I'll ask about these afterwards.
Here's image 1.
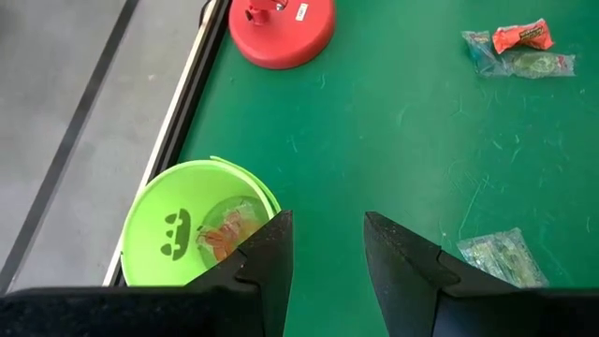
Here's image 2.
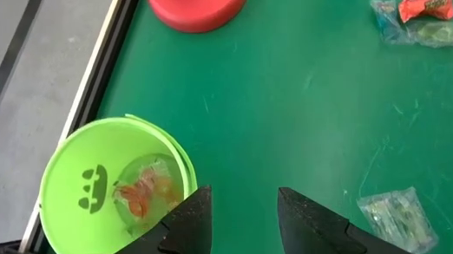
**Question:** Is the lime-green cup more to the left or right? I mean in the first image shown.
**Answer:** Left.

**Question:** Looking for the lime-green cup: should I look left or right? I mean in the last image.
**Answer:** Left.

